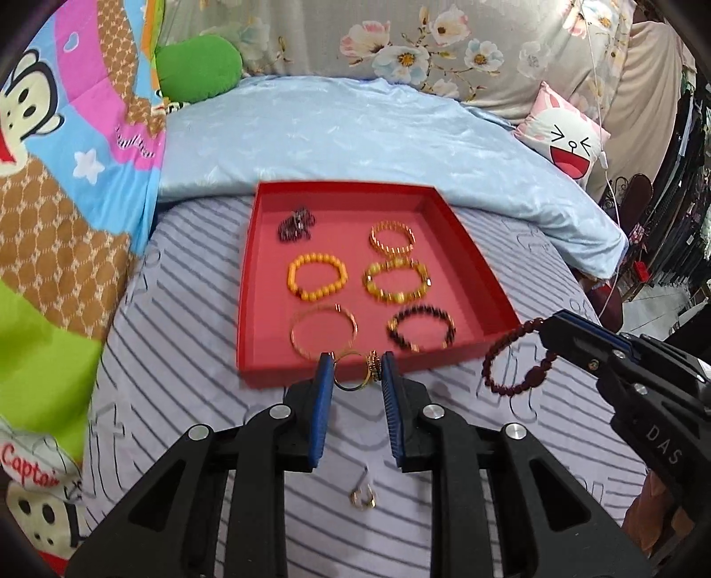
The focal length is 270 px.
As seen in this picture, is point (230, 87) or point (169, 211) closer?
point (169, 211)

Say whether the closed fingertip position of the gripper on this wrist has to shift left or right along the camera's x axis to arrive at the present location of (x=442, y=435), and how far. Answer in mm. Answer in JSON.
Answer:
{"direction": "right", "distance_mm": 25}

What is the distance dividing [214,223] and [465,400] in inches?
14.09

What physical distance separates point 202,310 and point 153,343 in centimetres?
6.3

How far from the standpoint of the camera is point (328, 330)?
24.9 centimetres

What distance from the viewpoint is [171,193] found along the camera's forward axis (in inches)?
12.56

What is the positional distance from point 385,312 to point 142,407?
0.827 ft

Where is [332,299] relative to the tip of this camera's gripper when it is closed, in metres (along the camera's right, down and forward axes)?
(-0.023, -0.024, 0.141)

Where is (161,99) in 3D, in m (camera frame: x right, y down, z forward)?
(-0.493, -0.481, 0.433)

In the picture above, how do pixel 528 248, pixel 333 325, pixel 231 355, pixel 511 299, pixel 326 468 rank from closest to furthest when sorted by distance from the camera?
pixel 326 468 → pixel 231 355 → pixel 333 325 → pixel 511 299 → pixel 528 248

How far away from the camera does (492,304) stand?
10.19 inches

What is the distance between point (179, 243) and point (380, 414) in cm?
30.1

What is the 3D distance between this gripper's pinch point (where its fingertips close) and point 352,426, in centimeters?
10.1

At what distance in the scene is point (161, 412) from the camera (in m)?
0.171

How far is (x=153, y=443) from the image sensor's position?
15.2 cm

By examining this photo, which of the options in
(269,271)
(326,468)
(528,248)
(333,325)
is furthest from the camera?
(528,248)

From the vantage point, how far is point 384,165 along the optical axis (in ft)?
1.345

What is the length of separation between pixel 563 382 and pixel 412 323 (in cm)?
20.4

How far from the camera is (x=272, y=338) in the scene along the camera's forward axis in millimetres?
234

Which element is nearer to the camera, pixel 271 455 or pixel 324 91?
pixel 271 455

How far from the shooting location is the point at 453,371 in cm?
23.8

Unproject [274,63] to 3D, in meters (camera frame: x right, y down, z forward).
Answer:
(-0.307, -0.849, 0.735)

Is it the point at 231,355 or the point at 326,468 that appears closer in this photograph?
the point at 326,468

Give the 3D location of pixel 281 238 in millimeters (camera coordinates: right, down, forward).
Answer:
(-87, -60, 312)

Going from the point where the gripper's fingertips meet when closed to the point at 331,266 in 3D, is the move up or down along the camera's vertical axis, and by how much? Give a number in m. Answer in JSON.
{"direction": "up", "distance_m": 0.059}

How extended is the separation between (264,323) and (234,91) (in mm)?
862

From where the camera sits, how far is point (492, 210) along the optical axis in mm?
428
